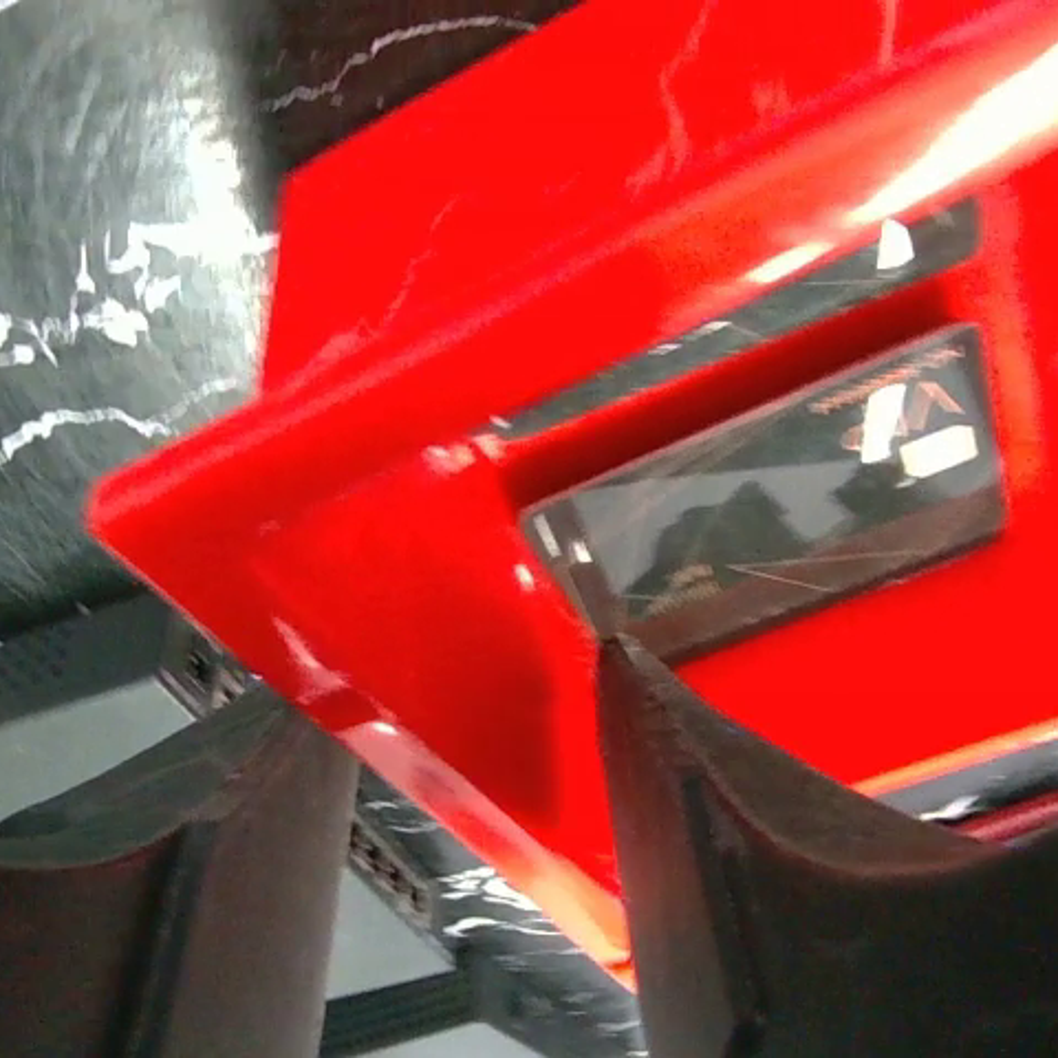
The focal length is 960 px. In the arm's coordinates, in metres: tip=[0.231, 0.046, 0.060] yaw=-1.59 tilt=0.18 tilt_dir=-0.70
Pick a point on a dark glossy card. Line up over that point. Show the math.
Dark glossy card: at (774, 497)
Where the gripper would land: (474, 651)
Gap right in the image ≈ 0.059 m
Gap up in the image ≈ 0.001 m
Image right, in the arm's axes = (cos(yaw), sin(yaw)) = (cos(-1.59), sin(-1.59)) = (-0.019, -1.000)
Image up, in the arm's axes = (-sin(yaw), cos(yaw)) = (1.000, -0.019)
Move = gap right * image right + gap up * image up = 0.059 * (-0.019, -1.000) + 0.001 * (1.000, -0.019) = (0.000, -0.059) m
Target = tip + move = (0.231, 0.046) + (0.000, -0.059) = (0.231, -0.013) m
Length of the move = sqrt(0.000^2 + (-0.059)^2) = 0.059 m
Already lined up (within 0.02 m)? 0.059 >= 0.02, so no
